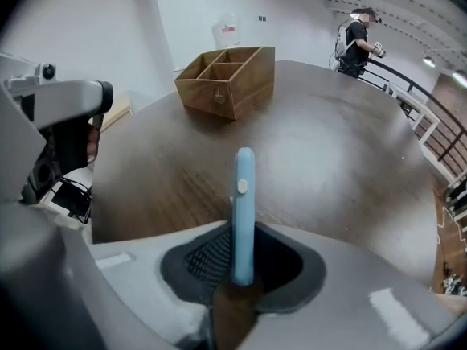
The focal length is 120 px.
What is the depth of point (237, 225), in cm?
8.2
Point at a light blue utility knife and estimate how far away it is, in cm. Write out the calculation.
Pixel: (243, 202)
Edge pixels: (231, 216), (255, 216)
Apparent size = 255 - 231 = 24 px
True size ≈ 1.7 cm
Distance = focal length · true size / apparent size = 120 · 1.7 / 24 = 8.5 cm
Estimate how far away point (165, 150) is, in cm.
19.0
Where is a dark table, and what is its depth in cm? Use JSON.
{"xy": [329, 162], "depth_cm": 15.1}
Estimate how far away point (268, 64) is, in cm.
21.6
